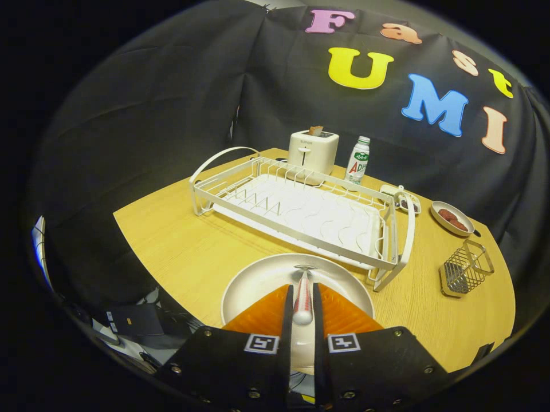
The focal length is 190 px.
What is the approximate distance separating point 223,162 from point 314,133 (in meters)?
0.638

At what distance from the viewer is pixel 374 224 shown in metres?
0.397

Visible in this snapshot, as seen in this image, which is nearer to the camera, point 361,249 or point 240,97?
point 361,249

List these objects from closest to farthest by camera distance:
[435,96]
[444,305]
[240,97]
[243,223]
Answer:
1. [444,305]
2. [243,223]
3. [435,96]
4. [240,97]

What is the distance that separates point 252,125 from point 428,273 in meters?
1.082

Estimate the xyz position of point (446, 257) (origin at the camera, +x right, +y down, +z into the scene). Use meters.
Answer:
(0.422, 0.146, 0.304)

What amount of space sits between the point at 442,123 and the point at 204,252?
1.080 metres

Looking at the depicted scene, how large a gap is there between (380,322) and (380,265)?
0.108 m

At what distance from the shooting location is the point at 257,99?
879mm

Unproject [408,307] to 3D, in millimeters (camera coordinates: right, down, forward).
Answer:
(212, 195, 206)

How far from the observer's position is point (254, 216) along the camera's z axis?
31.4 cm

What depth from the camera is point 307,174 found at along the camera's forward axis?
0.527 metres

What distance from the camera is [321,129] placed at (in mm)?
599

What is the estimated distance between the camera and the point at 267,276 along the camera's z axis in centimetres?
26.0

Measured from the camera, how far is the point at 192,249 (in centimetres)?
32.9

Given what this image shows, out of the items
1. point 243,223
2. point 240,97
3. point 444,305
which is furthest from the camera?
point 240,97

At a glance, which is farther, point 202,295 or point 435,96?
point 435,96

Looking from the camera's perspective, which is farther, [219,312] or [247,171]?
[247,171]

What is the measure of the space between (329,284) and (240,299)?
0.135 m

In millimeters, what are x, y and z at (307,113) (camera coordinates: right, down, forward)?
(146, -539, 832)

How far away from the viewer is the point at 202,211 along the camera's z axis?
0.433 meters

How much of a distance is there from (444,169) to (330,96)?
0.709 meters

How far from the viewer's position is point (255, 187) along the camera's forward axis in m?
0.526
